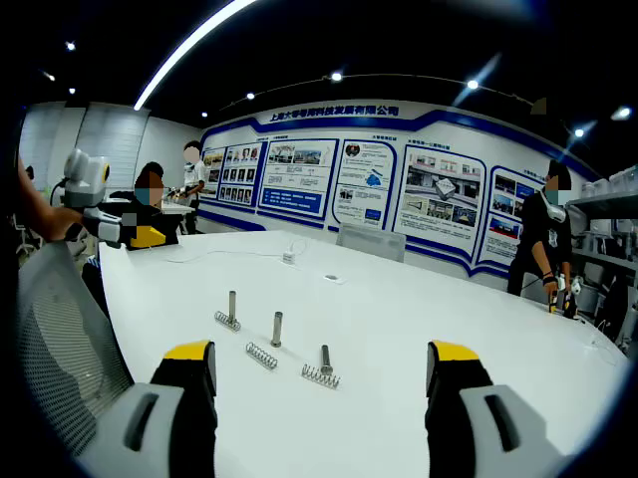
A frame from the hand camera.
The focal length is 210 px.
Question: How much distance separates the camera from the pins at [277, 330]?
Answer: 29.0 centimeters

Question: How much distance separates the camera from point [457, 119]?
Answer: 170.2 centimeters

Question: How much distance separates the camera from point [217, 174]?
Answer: 356.8 centimeters

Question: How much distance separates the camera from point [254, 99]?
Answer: 304.0 centimeters

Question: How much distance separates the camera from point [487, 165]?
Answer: 161.1 centimeters

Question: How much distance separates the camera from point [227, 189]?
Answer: 343.5 centimeters

